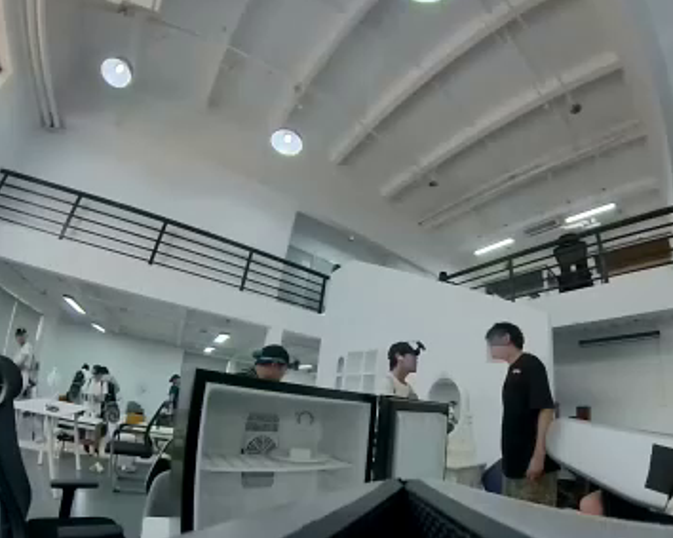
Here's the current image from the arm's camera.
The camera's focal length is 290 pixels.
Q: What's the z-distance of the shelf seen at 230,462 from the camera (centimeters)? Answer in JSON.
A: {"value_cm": 54.4}
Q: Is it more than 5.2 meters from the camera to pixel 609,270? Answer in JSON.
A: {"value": false}
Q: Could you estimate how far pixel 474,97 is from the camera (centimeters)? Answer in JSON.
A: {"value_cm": 432.4}
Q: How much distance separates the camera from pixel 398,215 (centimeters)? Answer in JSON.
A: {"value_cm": 679.6}
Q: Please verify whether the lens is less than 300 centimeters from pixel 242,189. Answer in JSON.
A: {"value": false}
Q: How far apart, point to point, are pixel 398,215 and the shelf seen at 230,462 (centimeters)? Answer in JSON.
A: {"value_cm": 668.8}
